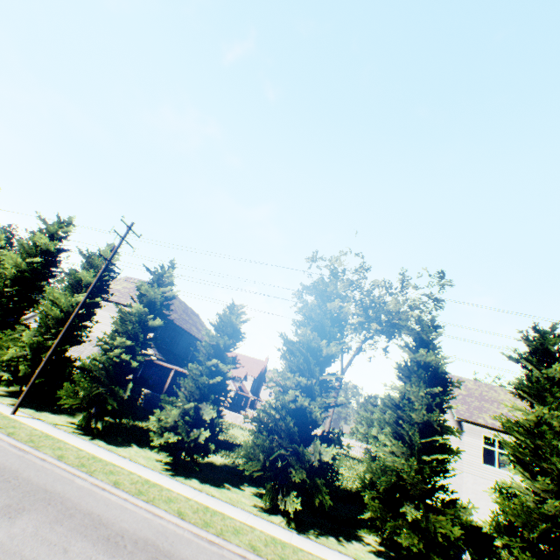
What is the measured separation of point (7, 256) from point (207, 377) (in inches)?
698

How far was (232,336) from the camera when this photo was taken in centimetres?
1669

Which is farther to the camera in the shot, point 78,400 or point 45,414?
point 45,414

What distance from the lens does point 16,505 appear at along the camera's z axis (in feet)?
23.7

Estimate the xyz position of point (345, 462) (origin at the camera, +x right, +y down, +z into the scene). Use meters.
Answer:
(6.10, 17.07, 26.20)

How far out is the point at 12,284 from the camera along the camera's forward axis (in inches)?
789

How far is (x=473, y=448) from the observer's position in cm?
2038

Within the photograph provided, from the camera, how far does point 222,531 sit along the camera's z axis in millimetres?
9141

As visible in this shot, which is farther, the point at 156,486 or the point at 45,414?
the point at 45,414

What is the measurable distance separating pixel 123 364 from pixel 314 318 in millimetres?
11232

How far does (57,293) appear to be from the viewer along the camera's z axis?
17.9 metres

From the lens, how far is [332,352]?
46.5 ft

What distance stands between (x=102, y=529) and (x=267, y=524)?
20.1 feet

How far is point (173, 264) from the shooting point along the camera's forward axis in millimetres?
19000

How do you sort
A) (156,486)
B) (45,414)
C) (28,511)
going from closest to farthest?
(28,511) → (156,486) → (45,414)

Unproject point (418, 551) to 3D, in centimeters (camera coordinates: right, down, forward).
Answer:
(548, 1073, 1105)

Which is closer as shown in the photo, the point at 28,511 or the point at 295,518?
the point at 28,511

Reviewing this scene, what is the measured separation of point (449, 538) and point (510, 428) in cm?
548

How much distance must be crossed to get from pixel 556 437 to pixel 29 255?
33.4 meters

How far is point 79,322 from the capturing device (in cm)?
1950

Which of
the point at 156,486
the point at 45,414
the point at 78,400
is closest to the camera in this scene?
the point at 156,486

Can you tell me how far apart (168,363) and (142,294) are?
9946 mm

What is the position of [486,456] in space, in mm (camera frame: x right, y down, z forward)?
(20583, 17612, 27969)
